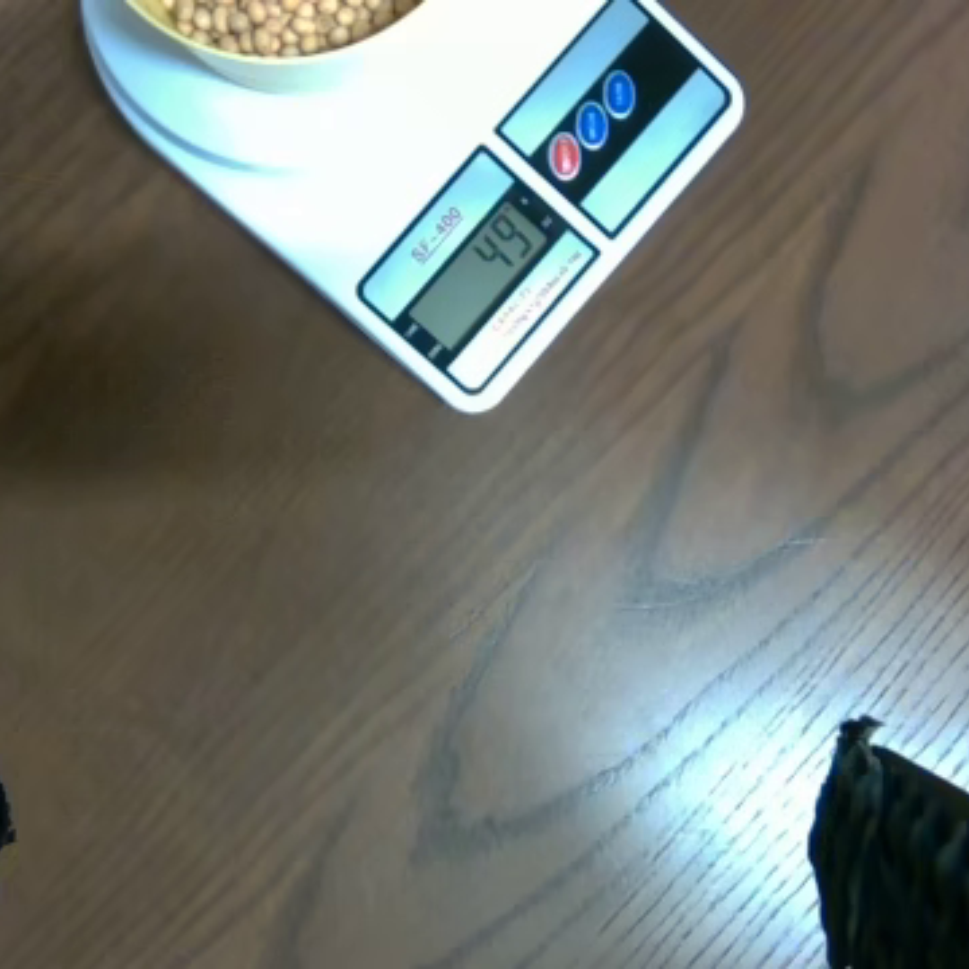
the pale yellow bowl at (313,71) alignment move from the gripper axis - left 3 cm and up 7 cm
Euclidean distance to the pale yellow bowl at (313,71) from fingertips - 22 cm
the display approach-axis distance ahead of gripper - 23 cm
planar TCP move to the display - right 3 cm and up 1 cm
